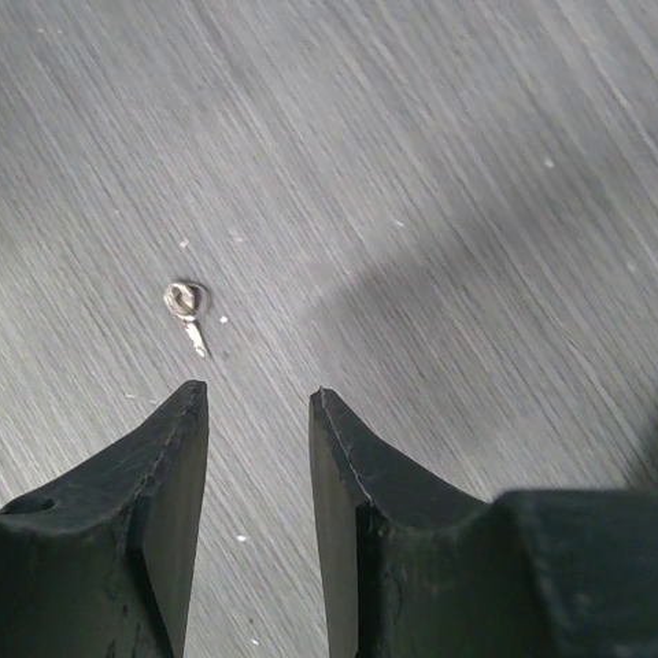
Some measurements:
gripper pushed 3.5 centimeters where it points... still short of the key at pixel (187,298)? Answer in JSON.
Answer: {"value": true}
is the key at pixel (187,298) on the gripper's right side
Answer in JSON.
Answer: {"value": false}
